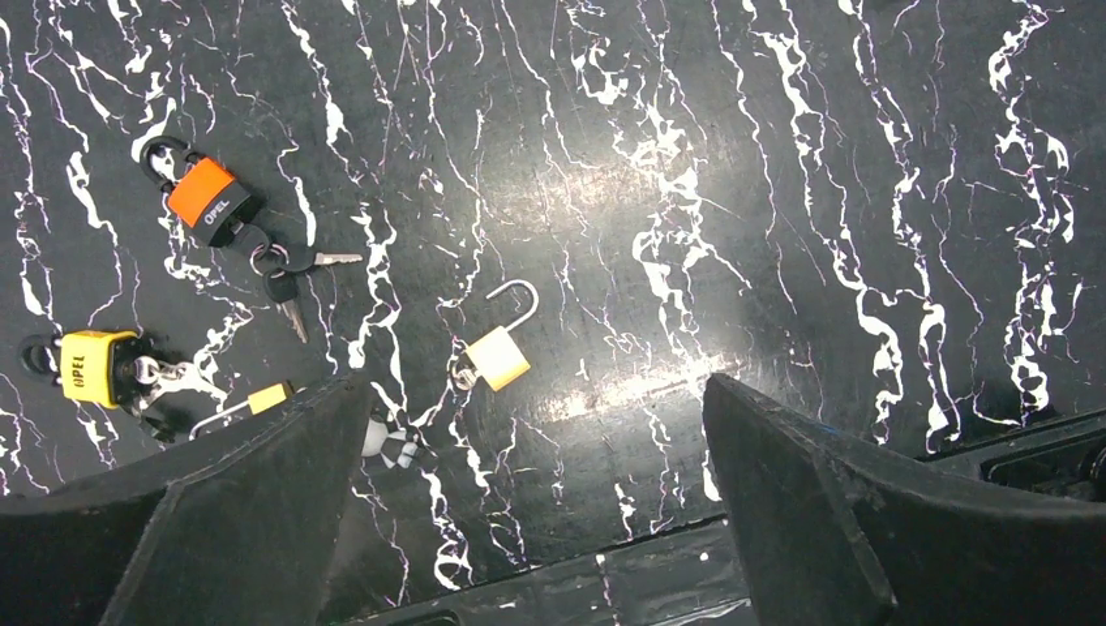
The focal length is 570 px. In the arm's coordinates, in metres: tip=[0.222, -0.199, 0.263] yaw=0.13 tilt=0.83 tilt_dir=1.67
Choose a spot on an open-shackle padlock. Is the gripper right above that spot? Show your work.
Open-shackle padlock: at (500, 356)
Where the gripper would land: (524, 328)
Error right in the picture ~ -0.017 m
Error up in the picture ~ -0.019 m
Picture right, in the arm's axes = (cos(yaw), sin(yaw)) = (cos(0.13), sin(0.13)) = (0.992, 0.130)
Picture up, in the arm's axes = (-sin(yaw), cos(yaw)) = (-0.130, 0.992)
Move = error right * picture right + error up * picture up = -0.017 * (0.992, 0.130) + (-0.019) * (-0.130, 0.992) = (-0.014, -0.021) m
New position = tip + move = (0.222, -0.199) + (-0.014, -0.021) = (0.208, -0.220) m
Distance to move = sqrt((-0.014)**2 + (-0.021)**2) = 0.025 m
Lined up (within 0.02 m)? 0.025 >= 0.02, so no
